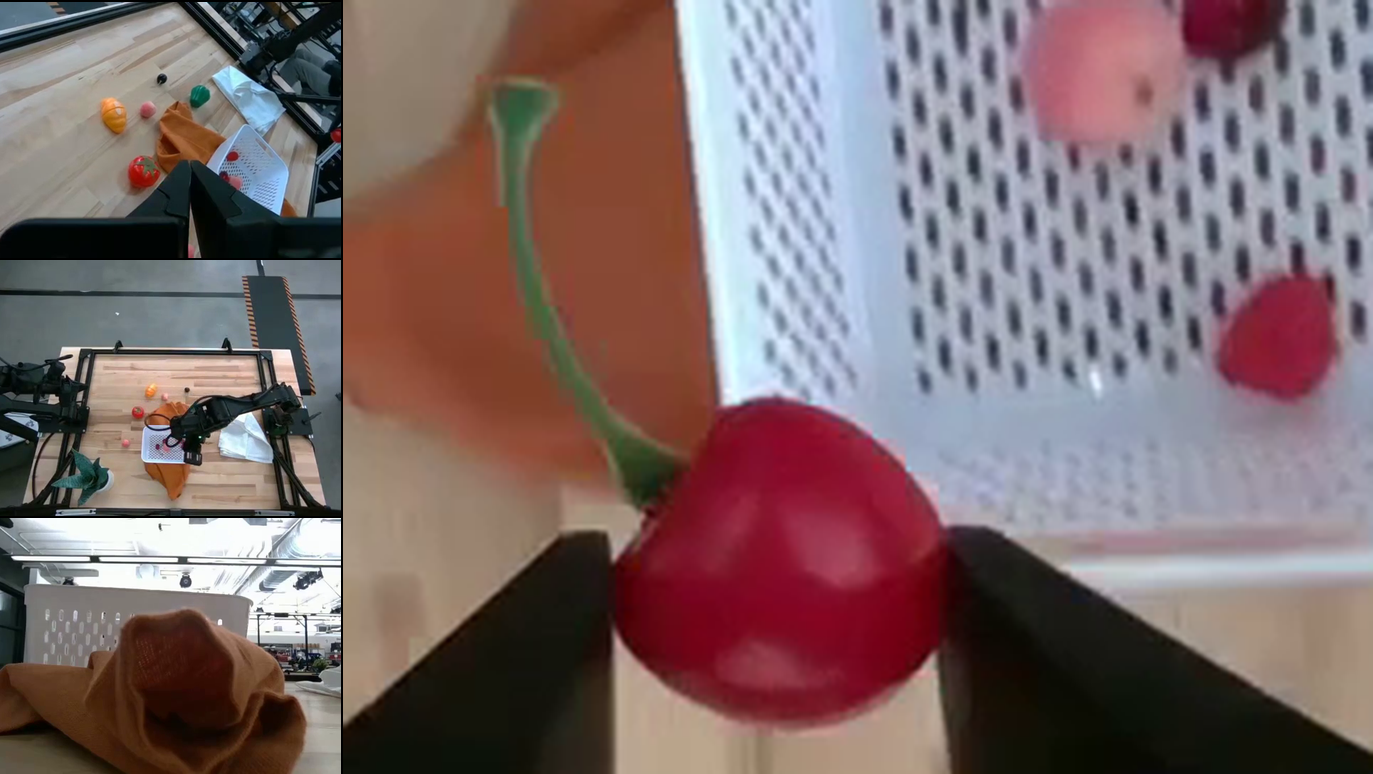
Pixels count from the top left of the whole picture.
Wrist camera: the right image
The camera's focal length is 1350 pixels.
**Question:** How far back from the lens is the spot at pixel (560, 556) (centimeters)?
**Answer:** The spot at pixel (560, 556) sits about 9.9 cm away.

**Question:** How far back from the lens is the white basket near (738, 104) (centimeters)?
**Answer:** The white basket near (738, 104) sits about 25.6 cm away.

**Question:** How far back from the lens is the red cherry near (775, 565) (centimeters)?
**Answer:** The red cherry near (775, 565) sits about 9.8 cm away.

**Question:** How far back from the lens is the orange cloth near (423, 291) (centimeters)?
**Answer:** The orange cloth near (423, 291) sits about 31.0 cm away.

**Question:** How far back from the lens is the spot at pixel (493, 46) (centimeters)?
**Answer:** The spot at pixel (493, 46) sits about 33.5 cm away.

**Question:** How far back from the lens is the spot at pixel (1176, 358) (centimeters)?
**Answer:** The spot at pixel (1176, 358) sits about 31.6 cm away.

